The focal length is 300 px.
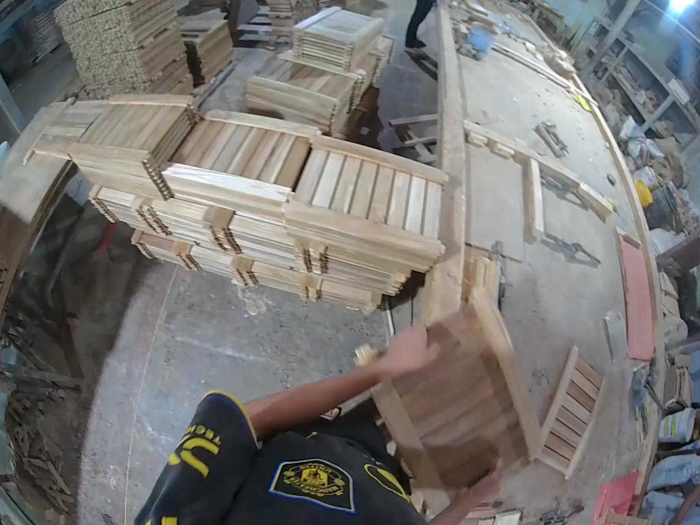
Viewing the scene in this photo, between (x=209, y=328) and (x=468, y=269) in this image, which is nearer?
(x=468, y=269)

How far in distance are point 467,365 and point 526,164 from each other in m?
0.990

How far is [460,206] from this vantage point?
926 millimetres

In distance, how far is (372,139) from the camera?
6.315 feet

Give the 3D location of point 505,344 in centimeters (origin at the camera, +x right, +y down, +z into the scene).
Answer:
(31.9, 16.8, 54.4)

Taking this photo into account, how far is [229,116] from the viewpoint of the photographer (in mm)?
855

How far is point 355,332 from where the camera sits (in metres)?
1.468

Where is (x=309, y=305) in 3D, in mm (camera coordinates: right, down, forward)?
(-203, 217, 1490)

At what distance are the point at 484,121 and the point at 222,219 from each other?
1187 millimetres

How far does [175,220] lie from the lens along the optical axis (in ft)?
2.913

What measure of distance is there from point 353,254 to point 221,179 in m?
0.431

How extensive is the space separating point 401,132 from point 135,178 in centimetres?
175.6

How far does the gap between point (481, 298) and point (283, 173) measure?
0.601 m

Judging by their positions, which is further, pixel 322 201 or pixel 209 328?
pixel 209 328

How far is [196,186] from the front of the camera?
759mm

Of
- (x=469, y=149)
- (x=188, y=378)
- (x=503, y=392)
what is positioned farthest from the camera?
(x=188, y=378)

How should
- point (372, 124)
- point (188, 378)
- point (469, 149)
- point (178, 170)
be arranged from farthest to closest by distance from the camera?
point (372, 124) → point (188, 378) → point (469, 149) → point (178, 170)

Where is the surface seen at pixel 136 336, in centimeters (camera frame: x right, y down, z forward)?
(-111.1, 38.6, 125.2)

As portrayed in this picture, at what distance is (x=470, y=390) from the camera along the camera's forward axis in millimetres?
527

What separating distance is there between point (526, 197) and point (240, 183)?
1.054 m

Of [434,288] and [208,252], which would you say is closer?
[434,288]

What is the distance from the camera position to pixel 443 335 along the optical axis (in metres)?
0.543

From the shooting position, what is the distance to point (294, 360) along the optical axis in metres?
1.400
